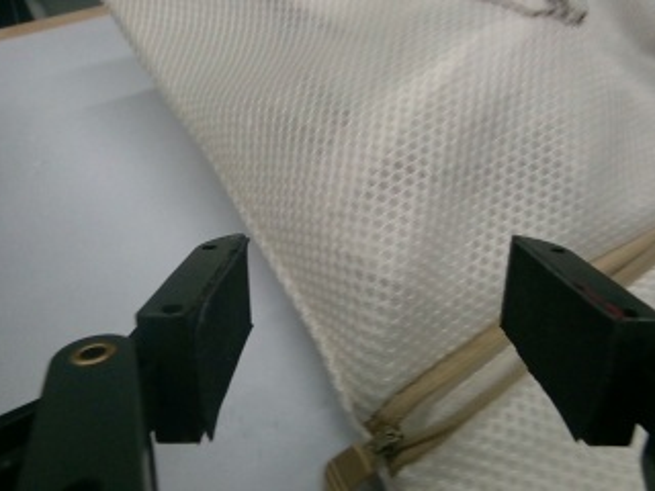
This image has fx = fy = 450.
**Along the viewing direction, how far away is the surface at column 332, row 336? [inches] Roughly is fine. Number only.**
6

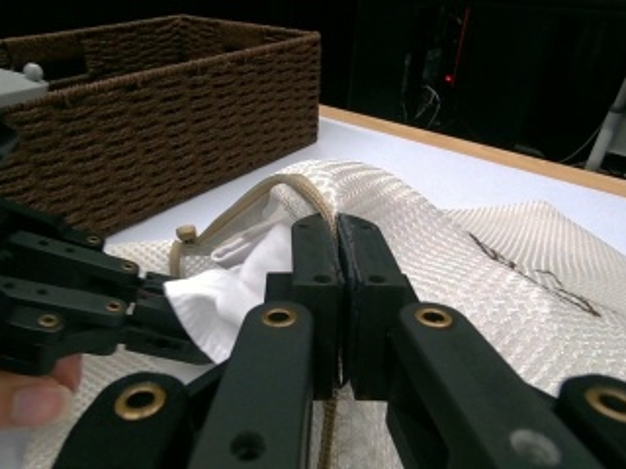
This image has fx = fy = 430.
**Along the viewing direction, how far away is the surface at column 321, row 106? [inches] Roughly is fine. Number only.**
24

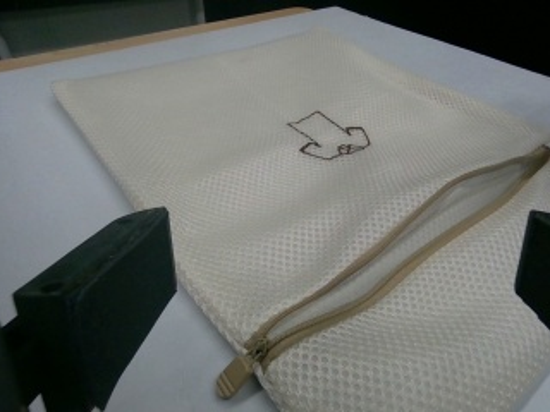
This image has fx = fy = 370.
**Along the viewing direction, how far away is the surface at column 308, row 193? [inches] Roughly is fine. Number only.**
9

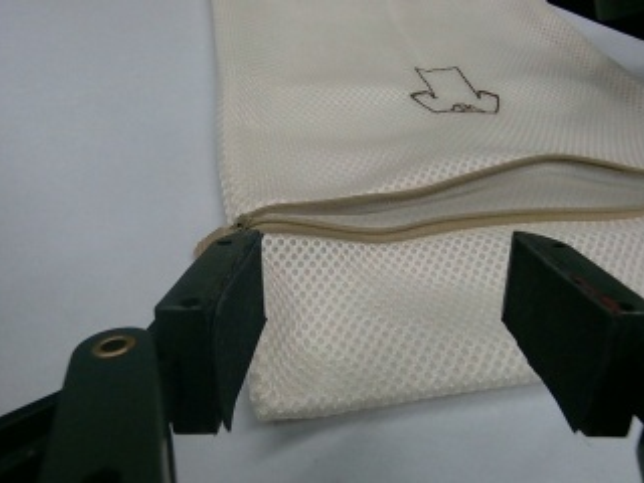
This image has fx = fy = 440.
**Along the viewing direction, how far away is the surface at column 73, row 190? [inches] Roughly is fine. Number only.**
8

